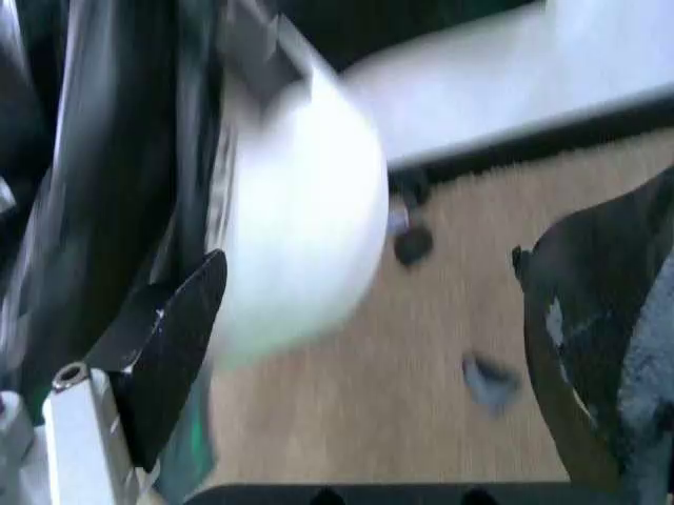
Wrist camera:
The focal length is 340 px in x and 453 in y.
depth reading for point [600, 45] ... 16.1 inches
camera range to point [404, 287] ... 20.7 inches
deeper of point [519, 61] and point [412, 164] ... point [412, 164]
depth margin point [400, 139] over point [468, 406] ... 6.1 inches
point [445, 360] camera range ... 17.5 inches
range point [519, 61] to point [404, 287] ... 10.9 inches
spatial distance point [400, 139] to point [445, 360] ... 10.8 inches
Euclidean point [468, 406]–point [412, 164] ... 12.1 inches
